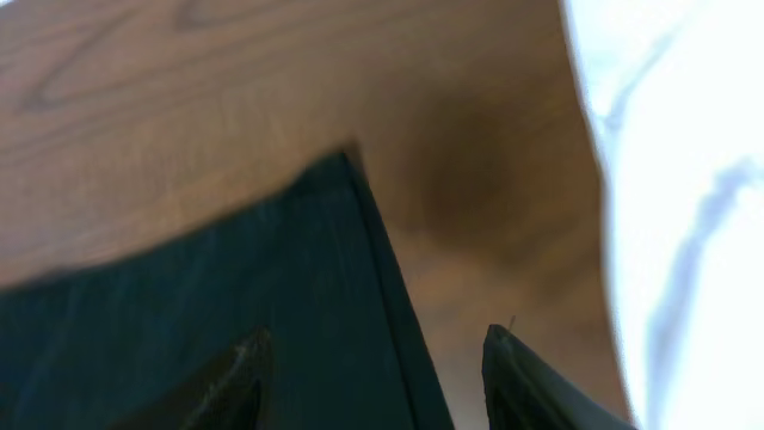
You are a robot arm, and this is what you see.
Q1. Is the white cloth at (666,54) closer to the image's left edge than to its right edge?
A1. No

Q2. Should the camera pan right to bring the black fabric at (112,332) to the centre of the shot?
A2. No

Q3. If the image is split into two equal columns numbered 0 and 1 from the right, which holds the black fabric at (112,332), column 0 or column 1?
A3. Column 1

